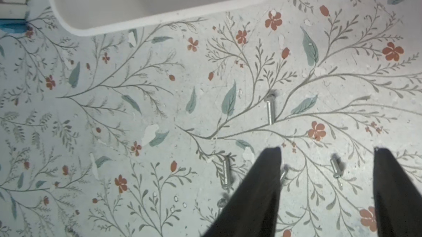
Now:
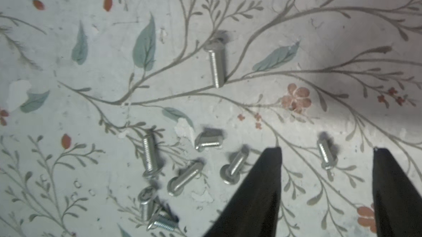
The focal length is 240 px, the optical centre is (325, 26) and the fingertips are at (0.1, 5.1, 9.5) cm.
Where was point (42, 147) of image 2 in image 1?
[158, 170]
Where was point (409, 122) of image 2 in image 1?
[386, 144]
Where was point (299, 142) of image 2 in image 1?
[319, 161]
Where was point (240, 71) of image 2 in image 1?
[283, 114]
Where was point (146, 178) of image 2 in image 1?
[221, 192]
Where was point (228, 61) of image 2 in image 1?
[277, 108]
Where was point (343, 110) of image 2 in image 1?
[345, 138]
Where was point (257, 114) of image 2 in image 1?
[293, 142]
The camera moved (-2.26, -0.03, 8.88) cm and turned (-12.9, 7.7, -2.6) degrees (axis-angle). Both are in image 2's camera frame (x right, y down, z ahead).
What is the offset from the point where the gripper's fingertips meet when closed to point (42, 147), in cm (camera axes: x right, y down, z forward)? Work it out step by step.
Same point in image 1: (158, 170)
Lens distortion: small
Without the rotation = (158, 170) rotated by (12.9, -7.7, 2.6) degrees = (121, 107)
Disparity in x = 121 - 42 = 79 px
Pixels from centre = 121 - 325 = -204 px
Depth = (focal length * move right - pixels from centre * move ahead) / disparity = (240 * (-2.26) - (-204) * 8.88) / 79 = (-542.4 - (-1811.52)) / 79 = 1269.12 / 79 = 16.1 cm
Right of the camera: about -19.1 cm
Down from the camera: about 7.6 cm
Offset = (right, down, depth) - fingertips = (-19.1, 7.6, 16.1) - (0.1, 5.1, 9.5) = (-19.2, 2.5, 6.6) cm
Between the fingers? no
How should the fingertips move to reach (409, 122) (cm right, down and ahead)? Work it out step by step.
Same point in image 1: (386, 144)
Lens distortion: small
Without the rotation = (386, 144) rotated by (12.9, -7.7, 2.6) degrees = (345, 82)
Disparity in x = 345 - 409 = -64 px
Pixels from centre = 345 - 325 = 20 px
Depth = (focal length * move right - pixels from centre * move ahead) / disparity = (240 * (-2.26) - 20 * 8.88) / (-64) = (-542.4 - 177.6) / (-64) = -720 / (-64) = 11.2 cm
Right of the camera: about 4.0 cm
Down from the camera: about 4.2 cm
Offset = (right, down, depth) - fingertips = (4.0, 4.2, 11.2) - (0.1, 5.1, 9.5) = (3.9, -0.9, 1.7) cm
Between the fingers? no
